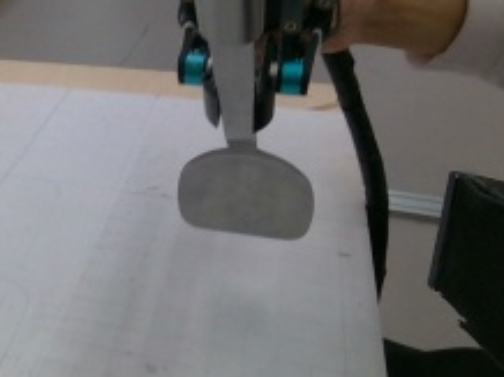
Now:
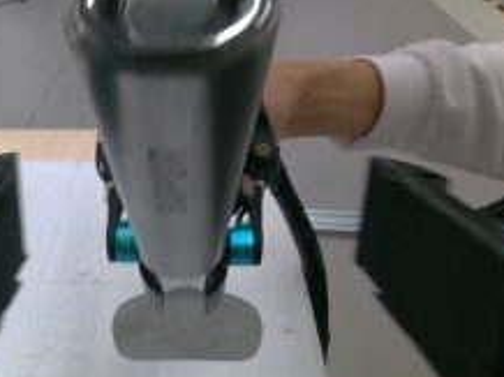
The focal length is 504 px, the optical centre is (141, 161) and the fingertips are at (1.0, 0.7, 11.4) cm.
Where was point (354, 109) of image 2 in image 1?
[433, 21]
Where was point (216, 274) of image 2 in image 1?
[263, 107]
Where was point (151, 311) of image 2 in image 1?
[214, 175]
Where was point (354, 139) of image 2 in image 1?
[430, 57]
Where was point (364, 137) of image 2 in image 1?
[440, 54]
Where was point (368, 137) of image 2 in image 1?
[445, 54]
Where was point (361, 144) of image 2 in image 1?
[437, 62]
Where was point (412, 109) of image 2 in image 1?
[496, 29]
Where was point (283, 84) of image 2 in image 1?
out of view
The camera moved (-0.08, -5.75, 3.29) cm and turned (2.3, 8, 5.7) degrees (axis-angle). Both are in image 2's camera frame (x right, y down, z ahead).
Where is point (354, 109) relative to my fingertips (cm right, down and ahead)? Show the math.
In image 1: (433, 21)
Lens distortion: small
Corrected for the turn = (433, 21) rotated by (-2.3, -8, -5.7) degrees = (330, 28)
Parallax in y = 28 − 109 = -81 px
Pixels from centre = 28 − 161 = -133 px
Depth = (focal length × move down − pixels from centre × move ahead) ÷ parallax = (504 × (-5.75) − (-133) × 3.29) ÷ (-81) = (-2898 − (-437.57)) ÷ (-81) = -2460.43 ÷ (-81) = 30.4 cm
Right of the camera ≈ 13.0 cm
Down from the camera ≈ -3.2 cm
Offset = (right, down, depth) − fingertips = (13.0, -3.2, 30.4) − (1.0, 0.7, 11.4) = (12.0, -3.9, 19.0) cm
Between the fingers? no
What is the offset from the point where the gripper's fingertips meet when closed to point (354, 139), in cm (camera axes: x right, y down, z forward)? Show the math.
In image 1: (430, 57)
Lens distortion: small
Corrected for the turn = (430, 57) rotated by (-2.3, -8, -5.7) degrees = (331, 61)
Parallax in y = 61 − 139 = -78 px
Pixels from centre = 61 − 161 = -100 px
Depth = (focal length × move down − pixels from centre × move ahead) ÷ parallax = (504 × (-5.75) − (-100) × 3.29) ÷ (-78) = (-2898 − (-329)) ÷ (-78) = -2569 ÷ (-78) = 32.9 cm
Right of the camera = (x − centre x) × depth ÷ focal length = (354 − 141) × 32.9 ÷ 504 = 13.9 cm
Down from the camera = (y − centre y) × depth ÷ focal length = (139 − 161) × 32.9 ÷ 504 = -1.4 cm
Offset = (right, down, depth) − fingertips = (13.9, -1.4, 32.9) − (1.0, 0.7, 11.4) = (12.9, -2.1, 21.5) cm
Between the fingers? no
